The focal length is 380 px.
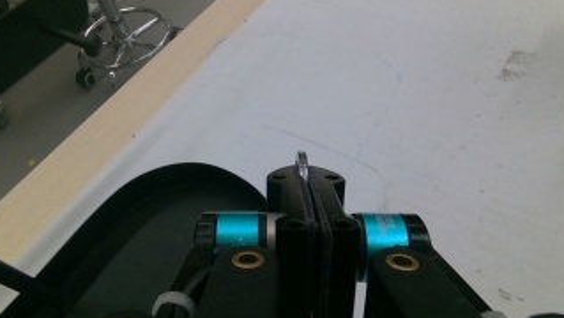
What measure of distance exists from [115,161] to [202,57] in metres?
0.174

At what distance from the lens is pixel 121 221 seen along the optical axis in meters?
0.310

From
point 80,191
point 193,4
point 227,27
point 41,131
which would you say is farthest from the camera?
point 193,4

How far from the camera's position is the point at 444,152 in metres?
0.339

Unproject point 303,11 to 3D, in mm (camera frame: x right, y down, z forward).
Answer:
(25, -180, 478)

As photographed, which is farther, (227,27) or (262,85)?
(227,27)

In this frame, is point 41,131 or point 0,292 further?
point 41,131

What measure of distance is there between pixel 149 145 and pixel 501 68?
35.7 cm

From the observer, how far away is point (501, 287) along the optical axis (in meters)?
0.267

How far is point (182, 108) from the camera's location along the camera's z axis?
39.5 cm

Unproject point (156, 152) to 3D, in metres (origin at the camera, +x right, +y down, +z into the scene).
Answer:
(-0.120, -0.006, 0.361)

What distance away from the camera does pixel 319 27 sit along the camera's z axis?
0.457 m

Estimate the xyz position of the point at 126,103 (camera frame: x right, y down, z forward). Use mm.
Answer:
(-176, -63, 427)

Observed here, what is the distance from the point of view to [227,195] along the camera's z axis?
31.8cm

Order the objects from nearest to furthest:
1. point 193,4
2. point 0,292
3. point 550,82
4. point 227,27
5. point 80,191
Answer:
point 0,292, point 80,191, point 550,82, point 227,27, point 193,4

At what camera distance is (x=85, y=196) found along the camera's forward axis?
33.7 centimetres

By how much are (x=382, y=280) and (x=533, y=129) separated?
0.351 meters

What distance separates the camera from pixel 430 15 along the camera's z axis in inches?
17.92

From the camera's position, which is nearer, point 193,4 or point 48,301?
point 48,301

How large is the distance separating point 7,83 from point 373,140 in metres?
0.278

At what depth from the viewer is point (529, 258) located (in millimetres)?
279

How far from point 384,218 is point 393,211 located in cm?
23.2

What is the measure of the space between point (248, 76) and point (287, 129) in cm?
8.8
